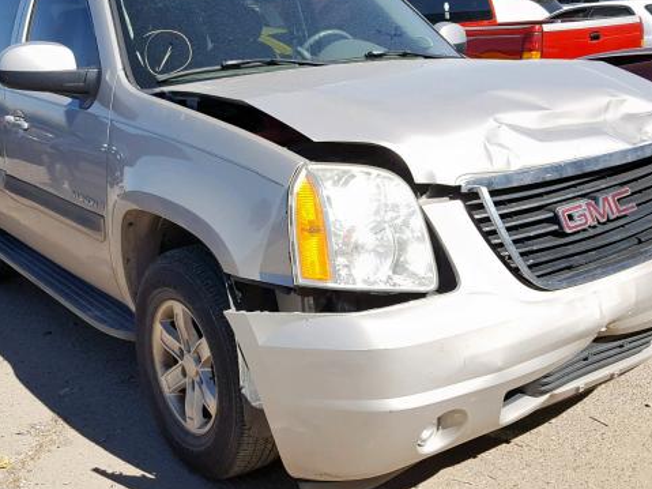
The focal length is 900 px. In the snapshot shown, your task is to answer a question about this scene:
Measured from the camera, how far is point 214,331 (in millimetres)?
2930

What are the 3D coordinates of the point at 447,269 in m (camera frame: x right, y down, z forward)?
(0.35, 0.07, 2.63)

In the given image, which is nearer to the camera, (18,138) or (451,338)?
(451,338)

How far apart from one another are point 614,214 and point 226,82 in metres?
1.51

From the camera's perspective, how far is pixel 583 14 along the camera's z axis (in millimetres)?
16032

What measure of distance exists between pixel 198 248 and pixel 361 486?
3.22ft

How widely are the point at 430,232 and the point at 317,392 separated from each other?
0.57 metres

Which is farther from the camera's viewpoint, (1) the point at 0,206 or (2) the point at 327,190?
(1) the point at 0,206

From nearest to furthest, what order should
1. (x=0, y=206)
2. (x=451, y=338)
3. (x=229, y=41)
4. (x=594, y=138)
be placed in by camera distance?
(x=451, y=338)
(x=594, y=138)
(x=229, y=41)
(x=0, y=206)

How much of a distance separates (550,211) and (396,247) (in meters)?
0.56

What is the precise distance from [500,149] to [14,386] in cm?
268

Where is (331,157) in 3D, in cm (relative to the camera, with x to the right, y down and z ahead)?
(2, -28, 290)

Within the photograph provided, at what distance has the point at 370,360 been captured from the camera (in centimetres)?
246

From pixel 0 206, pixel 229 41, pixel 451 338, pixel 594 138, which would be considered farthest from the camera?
pixel 0 206

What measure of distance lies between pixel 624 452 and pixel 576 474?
260 mm

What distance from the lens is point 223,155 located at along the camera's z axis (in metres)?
2.86

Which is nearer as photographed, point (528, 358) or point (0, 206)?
point (528, 358)

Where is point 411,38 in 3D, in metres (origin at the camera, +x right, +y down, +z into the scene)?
(0.41, -0.99, 4.36)

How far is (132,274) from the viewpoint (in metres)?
3.58

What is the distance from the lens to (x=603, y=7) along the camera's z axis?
1525 centimetres

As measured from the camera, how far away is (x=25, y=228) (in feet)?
15.2

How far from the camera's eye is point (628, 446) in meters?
3.46

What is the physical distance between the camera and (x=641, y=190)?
3.16 metres
